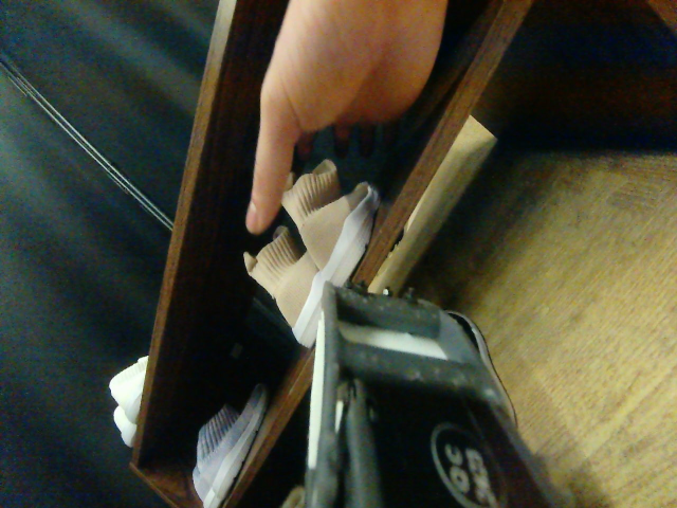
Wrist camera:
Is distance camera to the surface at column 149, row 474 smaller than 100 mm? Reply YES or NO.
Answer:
NO.
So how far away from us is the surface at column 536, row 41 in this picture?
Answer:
172 mm.
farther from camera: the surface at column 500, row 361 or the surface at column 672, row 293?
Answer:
The surface at column 500, row 361.
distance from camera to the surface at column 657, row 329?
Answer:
129 mm.
